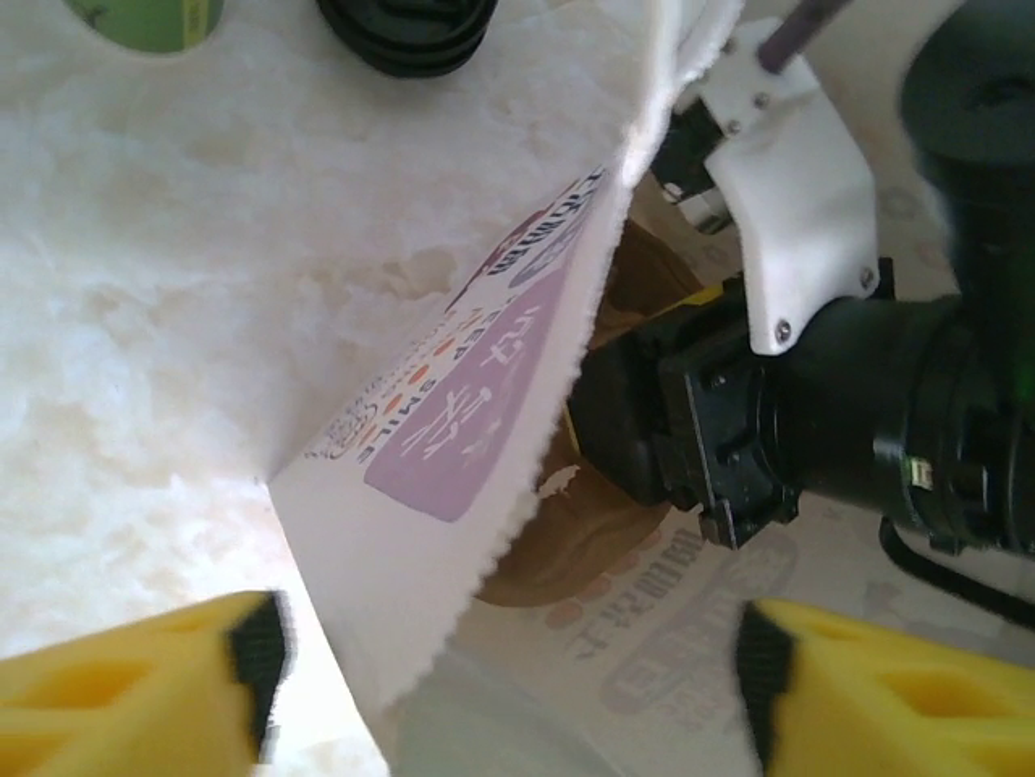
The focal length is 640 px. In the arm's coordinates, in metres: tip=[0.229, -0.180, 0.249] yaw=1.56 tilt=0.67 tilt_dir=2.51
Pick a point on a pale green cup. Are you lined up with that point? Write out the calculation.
Pale green cup: pixel (141, 28)
Where the gripper would land if lowered vertically: (306, 497)
Gap right in the image ≈ -0.076 m
Gap up in the image ≈ 0.196 m
Image right, in the arm's axes = (cos(yaw), sin(yaw)) = (cos(1.56), sin(1.56)) = (0.011, 1.000)
Image up, in the arm's axes = (-sin(yaw), cos(yaw)) = (-1.000, 0.011)
Move = gap right × image right + gap up × image up = -0.076 × (0.011, 1.000) + 0.196 × (-1.000, 0.011) = (-0.197, -0.074) m
Target = tip + move = (0.229, -0.180) + (-0.197, -0.074) = (0.032, -0.254) m
Distance to move = √((-0.197)² + (-0.074)²) = 0.210 m
Lined up (within 0.02 m)? 0.210 ≥ 0.02, so no
